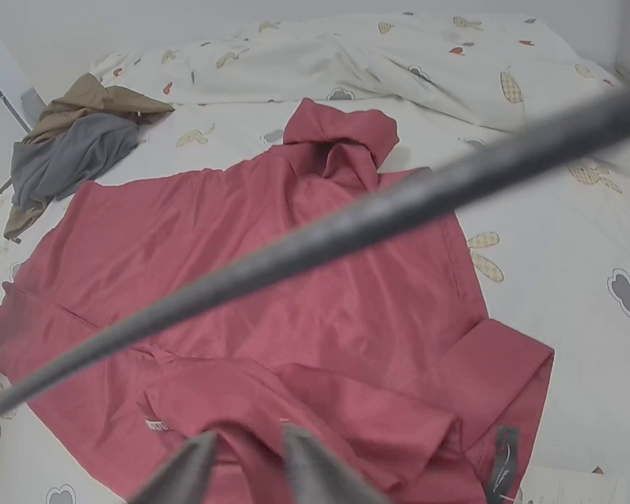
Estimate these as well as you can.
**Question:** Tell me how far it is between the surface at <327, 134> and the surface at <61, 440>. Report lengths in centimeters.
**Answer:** 39.0

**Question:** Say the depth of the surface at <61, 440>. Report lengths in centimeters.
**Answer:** 14.3

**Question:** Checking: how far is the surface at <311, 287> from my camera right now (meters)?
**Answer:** 0.229

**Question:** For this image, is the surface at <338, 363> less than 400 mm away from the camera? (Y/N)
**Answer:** Y

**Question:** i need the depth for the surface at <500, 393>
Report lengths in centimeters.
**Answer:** 14.6

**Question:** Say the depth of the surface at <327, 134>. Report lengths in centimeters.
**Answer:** 30.2

